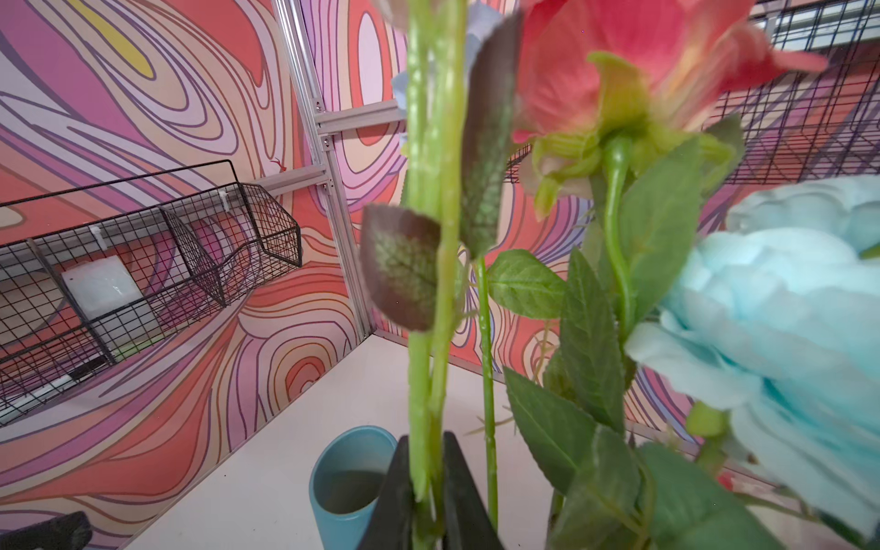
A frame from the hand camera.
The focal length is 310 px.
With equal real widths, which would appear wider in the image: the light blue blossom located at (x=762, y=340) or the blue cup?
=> the light blue blossom
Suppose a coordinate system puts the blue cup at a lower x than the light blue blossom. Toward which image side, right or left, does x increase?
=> right
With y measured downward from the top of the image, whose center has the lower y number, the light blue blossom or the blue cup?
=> the light blue blossom
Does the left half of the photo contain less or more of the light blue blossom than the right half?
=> less
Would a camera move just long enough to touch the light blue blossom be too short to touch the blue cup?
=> yes
